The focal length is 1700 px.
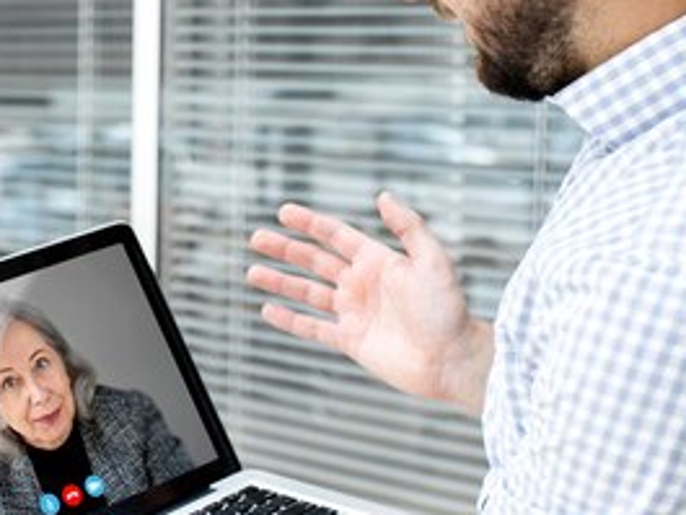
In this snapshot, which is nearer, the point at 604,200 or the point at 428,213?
the point at 604,200

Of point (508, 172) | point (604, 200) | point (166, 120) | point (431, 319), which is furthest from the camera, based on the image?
point (166, 120)

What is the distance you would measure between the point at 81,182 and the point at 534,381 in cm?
149

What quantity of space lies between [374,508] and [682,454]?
65 centimetres

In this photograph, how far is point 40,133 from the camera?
2440 millimetres

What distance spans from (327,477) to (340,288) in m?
0.66

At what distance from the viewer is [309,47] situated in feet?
6.76

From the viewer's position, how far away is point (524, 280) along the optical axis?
3.33 feet

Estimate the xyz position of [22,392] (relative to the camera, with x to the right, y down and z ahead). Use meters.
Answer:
(-0.28, 0.12, 1.47)

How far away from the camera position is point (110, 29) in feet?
7.59

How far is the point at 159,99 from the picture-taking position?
224 centimetres

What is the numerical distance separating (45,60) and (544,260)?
5.11 feet

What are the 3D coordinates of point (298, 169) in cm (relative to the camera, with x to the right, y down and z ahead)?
(-5, -11, 209)

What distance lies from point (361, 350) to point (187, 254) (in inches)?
32.5

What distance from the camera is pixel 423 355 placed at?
140 cm

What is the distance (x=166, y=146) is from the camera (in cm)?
224

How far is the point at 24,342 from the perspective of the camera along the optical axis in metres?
1.48

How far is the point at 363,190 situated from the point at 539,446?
108cm

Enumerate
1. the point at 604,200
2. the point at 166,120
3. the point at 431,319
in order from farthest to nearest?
the point at 166,120, the point at 431,319, the point at 604,200

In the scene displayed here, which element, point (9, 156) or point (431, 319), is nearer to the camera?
point (431, 319)

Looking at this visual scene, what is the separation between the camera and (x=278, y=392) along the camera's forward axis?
83.6 inches

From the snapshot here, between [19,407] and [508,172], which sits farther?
[508,172]

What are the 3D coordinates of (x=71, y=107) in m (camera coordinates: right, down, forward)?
(-0.38, -0.21, 2.38)
